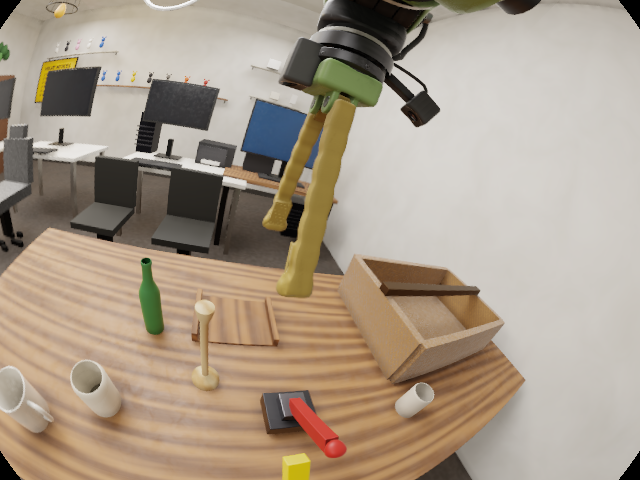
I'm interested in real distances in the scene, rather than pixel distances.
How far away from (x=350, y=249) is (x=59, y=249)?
2.520m

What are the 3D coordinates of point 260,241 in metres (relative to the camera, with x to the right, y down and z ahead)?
(-0.700, 0.018, 2.657)

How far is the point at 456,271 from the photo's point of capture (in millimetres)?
1347

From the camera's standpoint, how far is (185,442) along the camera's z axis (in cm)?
27.2

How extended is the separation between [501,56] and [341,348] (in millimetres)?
2185

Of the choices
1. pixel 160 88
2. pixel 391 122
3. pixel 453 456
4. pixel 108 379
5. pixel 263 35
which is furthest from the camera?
pixel 263 35

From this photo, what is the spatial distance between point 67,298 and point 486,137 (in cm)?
223.5

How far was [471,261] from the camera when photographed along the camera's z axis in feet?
4.109

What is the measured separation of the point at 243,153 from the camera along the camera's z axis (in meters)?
3.769

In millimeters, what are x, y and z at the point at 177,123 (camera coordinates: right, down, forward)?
(-1379, -1128, 1741)

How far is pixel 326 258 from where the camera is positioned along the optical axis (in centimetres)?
285.1

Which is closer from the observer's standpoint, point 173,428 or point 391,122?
point 173,428

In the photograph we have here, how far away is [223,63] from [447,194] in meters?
3.905

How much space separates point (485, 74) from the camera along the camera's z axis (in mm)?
1123

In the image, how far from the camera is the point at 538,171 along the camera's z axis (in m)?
0.853

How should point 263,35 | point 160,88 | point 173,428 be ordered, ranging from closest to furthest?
point 173,428 → point 160,88 → point 263,35

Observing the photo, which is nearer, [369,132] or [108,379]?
[108,379]

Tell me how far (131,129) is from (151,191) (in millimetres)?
1497

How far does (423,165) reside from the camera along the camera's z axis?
174.6 centimetres

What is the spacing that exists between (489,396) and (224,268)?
3.840 ft

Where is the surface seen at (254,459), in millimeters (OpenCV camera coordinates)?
(-130, 436, 298)

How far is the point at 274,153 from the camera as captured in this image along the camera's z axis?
2242 mm

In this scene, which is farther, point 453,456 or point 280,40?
point 280,40
